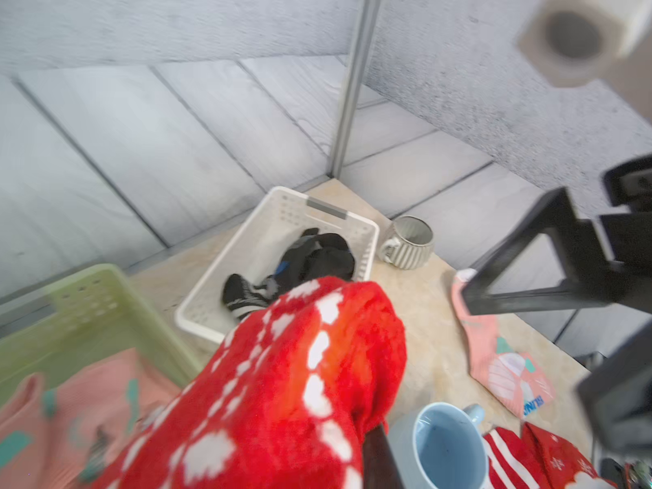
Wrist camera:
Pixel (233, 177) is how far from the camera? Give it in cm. Around 54.2 centimeters.
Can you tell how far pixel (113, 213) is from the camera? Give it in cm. The camera is 41.3 centimeters from pixel (113, 213).
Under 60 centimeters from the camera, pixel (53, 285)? yes
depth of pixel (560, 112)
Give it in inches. Roughly 16.9 inches from the viewpoint.
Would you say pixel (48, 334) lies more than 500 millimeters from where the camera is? no
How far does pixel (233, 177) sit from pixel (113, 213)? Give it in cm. I get 19.5 centimeters.
